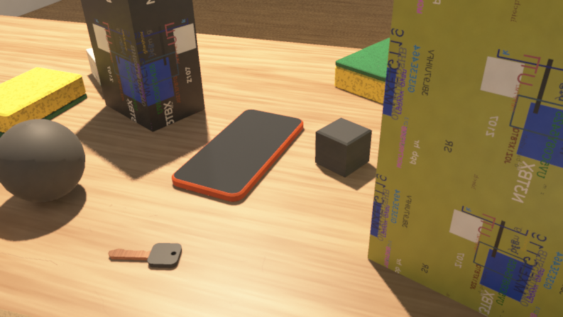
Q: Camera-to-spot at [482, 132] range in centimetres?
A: 24.3 centimetres.
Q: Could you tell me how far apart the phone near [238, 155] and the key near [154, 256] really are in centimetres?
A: 13.2 centimetres.
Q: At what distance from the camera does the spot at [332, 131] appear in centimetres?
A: 41.8 centimetres.
